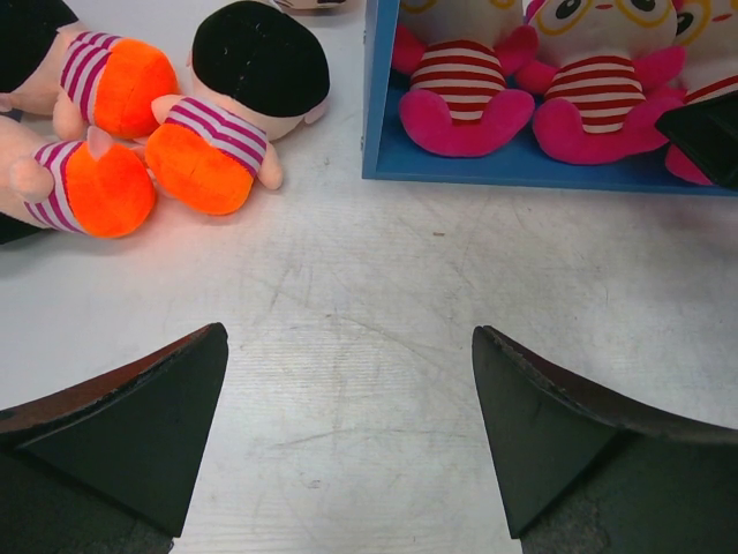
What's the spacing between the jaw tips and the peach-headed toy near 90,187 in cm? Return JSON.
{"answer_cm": 27.1}
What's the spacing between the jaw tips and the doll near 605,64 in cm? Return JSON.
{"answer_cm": 36.1}
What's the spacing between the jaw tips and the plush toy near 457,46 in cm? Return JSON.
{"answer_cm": 31.5}
